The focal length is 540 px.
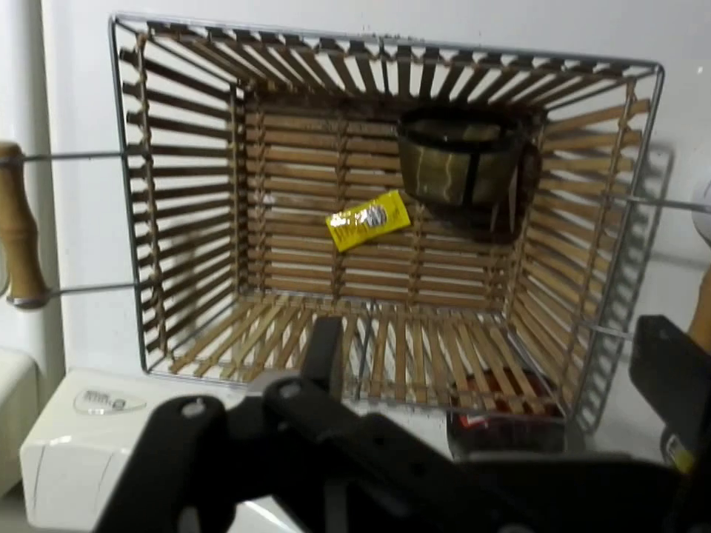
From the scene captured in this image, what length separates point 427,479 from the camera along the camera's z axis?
82 millimetres

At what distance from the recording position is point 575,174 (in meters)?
0.403

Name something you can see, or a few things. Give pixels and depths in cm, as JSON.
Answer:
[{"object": "basket", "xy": [295, 178], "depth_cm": 46.0}]

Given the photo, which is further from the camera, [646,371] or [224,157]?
[224,157]

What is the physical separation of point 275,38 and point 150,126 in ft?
0.354

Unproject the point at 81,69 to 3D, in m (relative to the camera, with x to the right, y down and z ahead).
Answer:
(-0.219, -0.159, 0.452)

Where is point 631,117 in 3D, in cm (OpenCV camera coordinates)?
(17.5, -9.5, 33.5)

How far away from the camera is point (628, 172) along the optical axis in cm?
37.0

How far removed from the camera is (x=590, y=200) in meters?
0.384

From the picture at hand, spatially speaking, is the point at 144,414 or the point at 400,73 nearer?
the point at 400,73

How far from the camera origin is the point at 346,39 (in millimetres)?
335

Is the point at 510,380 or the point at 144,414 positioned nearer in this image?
the point at 510,380

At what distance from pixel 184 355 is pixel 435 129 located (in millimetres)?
258

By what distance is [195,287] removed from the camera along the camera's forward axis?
0.466 m

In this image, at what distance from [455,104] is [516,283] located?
0.511 feet

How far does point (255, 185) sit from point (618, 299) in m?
0.331

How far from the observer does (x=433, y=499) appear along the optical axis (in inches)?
3.03

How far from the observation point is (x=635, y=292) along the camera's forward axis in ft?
1.517
